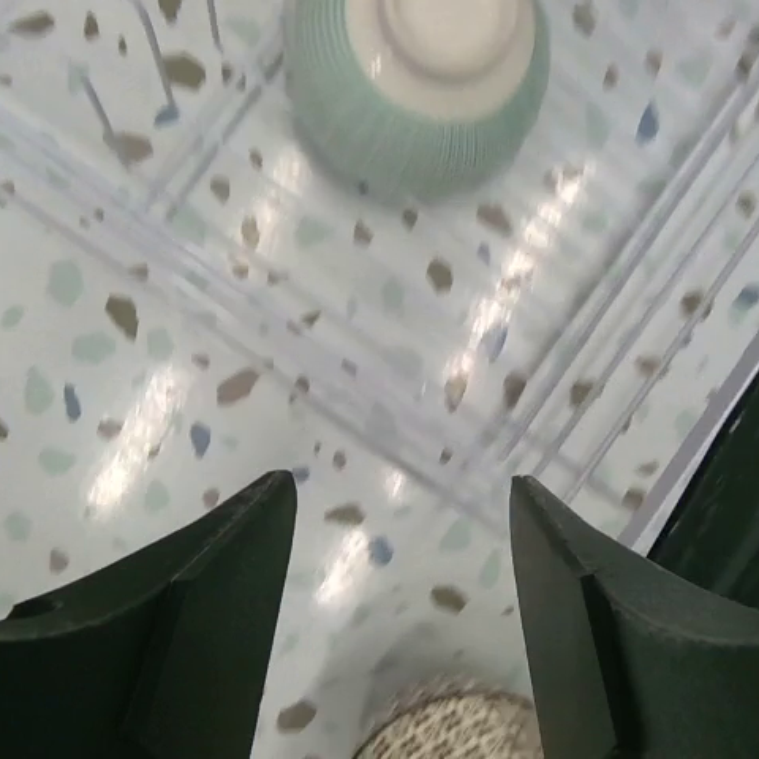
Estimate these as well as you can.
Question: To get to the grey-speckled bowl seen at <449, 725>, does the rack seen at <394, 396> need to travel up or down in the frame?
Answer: Down.

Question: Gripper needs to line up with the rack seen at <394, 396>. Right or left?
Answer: Left.

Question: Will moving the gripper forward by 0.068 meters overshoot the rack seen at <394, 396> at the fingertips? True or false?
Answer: False.

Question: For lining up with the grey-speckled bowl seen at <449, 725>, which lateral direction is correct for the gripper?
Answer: Right.

